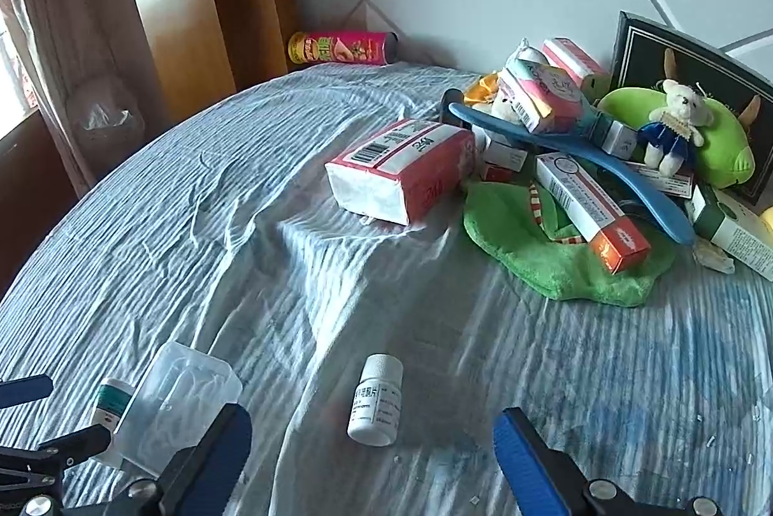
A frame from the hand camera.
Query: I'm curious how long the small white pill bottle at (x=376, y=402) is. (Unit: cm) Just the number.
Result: 5.6
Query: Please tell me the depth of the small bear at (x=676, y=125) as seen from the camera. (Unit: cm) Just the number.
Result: 27.5
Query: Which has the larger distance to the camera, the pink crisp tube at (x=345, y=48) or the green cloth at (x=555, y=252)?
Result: pink crisp tube
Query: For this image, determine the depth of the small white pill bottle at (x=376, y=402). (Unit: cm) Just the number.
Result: 21.8
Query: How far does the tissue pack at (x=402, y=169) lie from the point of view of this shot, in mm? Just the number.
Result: 295
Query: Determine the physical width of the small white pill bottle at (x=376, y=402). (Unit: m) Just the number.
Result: 0.029
